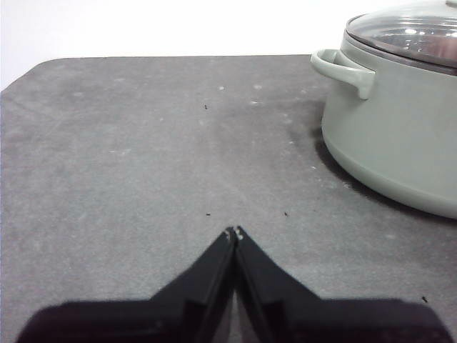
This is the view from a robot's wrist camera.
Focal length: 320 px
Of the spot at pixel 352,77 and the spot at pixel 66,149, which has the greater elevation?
The spot at pixel 352,77.
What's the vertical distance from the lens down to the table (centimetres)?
21.3 cm.
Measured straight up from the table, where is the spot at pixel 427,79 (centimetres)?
13.0 cm.
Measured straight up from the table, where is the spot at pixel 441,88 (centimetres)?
12.7 cm.
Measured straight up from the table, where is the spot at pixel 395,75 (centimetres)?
12.6 cm.
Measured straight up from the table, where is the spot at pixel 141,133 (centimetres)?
0.0 cm.
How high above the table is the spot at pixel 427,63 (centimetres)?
14.0 cm.
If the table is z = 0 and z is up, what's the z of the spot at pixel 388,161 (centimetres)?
5.5 cm.
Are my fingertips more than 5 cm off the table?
Yes.
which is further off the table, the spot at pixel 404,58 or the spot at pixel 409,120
The spot at pixel 404,58.
